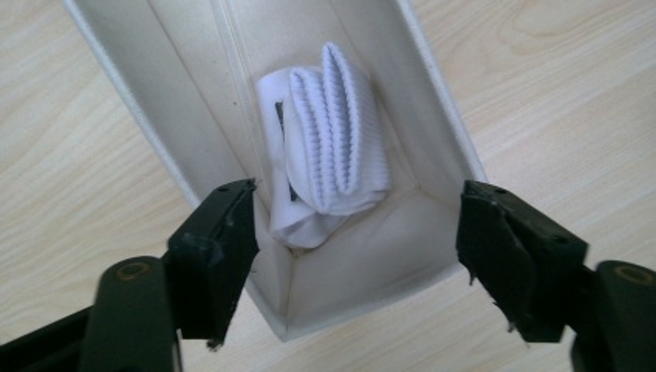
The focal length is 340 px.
Q: Estimate the distance between the camera and the rolled white ribbed sock. [mm] Format: JSON
A: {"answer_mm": 156}
